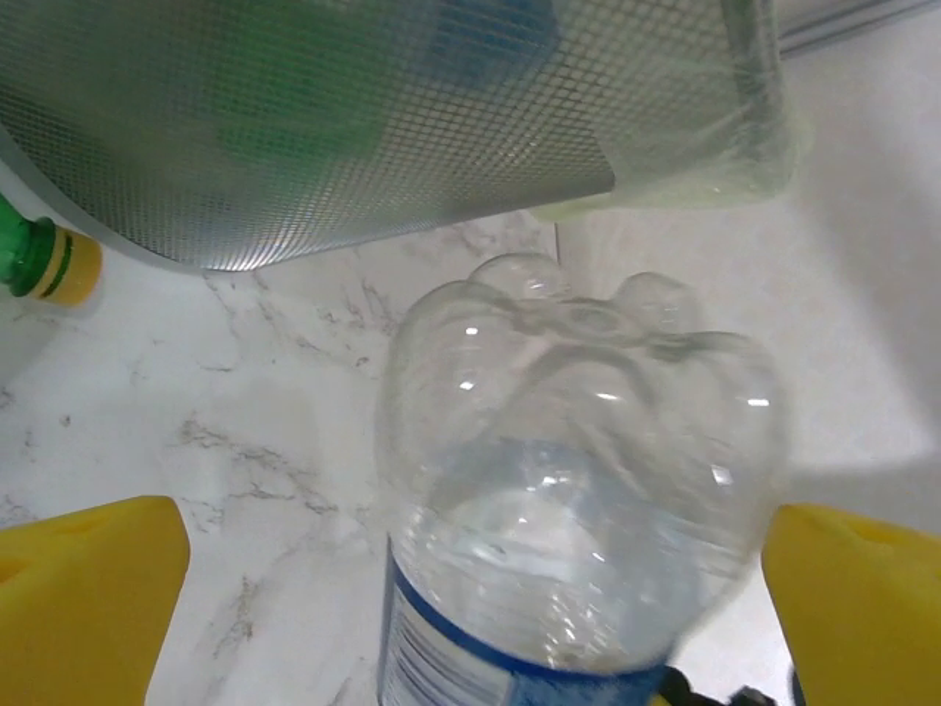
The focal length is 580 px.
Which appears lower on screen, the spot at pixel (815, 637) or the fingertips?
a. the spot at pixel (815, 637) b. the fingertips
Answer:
a.
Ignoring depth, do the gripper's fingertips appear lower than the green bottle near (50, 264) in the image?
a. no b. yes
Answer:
b.
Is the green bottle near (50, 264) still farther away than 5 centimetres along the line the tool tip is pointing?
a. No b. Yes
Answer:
b.
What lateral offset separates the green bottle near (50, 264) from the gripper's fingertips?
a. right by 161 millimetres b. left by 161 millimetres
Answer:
b.
